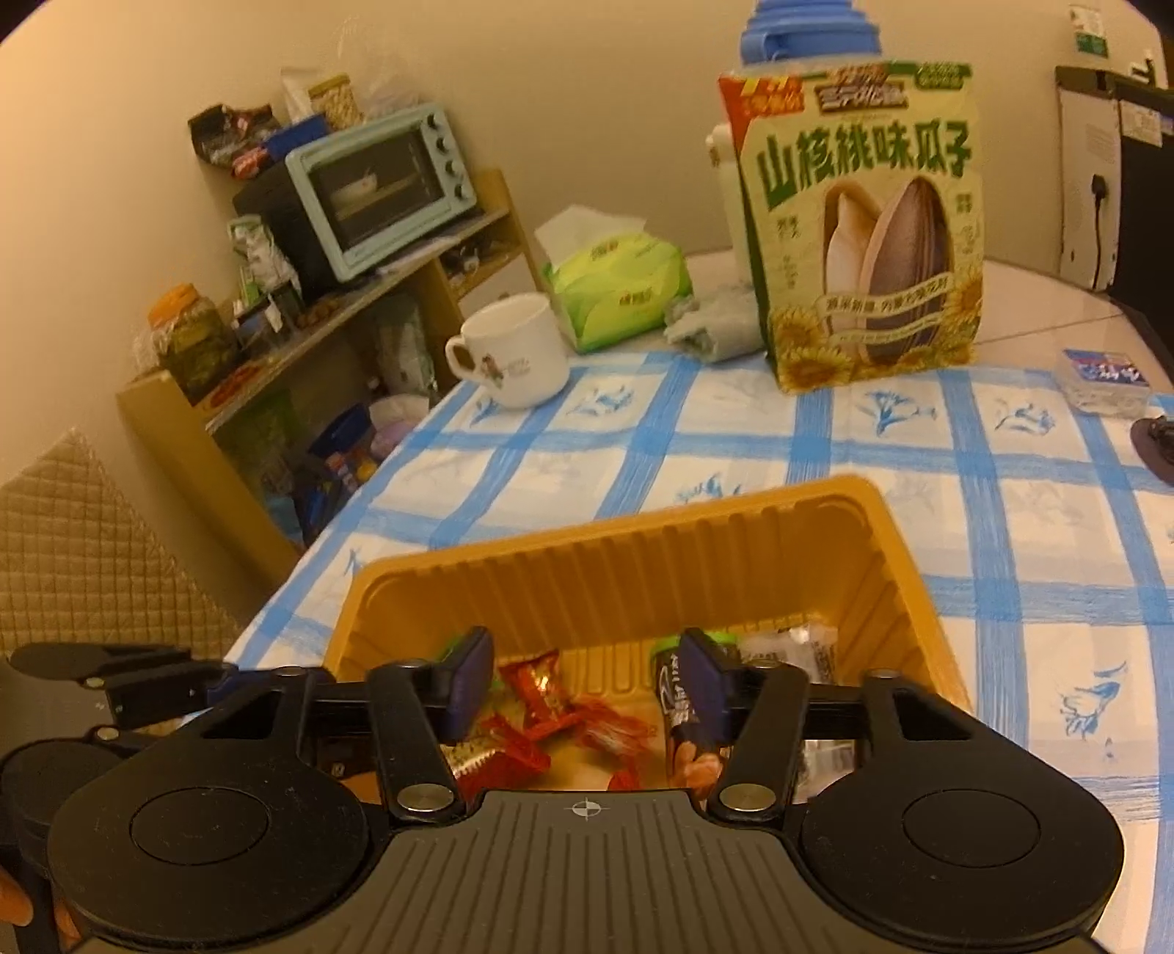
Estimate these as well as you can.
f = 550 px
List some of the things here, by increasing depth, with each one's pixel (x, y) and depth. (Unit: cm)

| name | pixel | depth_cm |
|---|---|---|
| black snack canister | [695, 762] | 20.0 |
| red candy wrapper | [497, 754] | 22.6 |
| clear plastic packet | [809, 646] | 22.8 |
| red candy wrapper | [600, 727] | 23.7 |
| orange plastic basket | [832, 551] | 23.9 |
| red candy wrapper | [537, 681] | 26.1 |
| sunflower seed bag | [861, 185] | 28.5 |
| gray cloth | [723, 324] | 43.9 |
| white mug | [513, 347] | 44.8 |
| green tissue pack | [610, 281] | 50.8 |
| jar with orange lid | [191, 340] | 77.5 |
| jar with orange lid | [334, 97] | 80.4 |
| wooden shelf | [488, 268] | 115.3 |

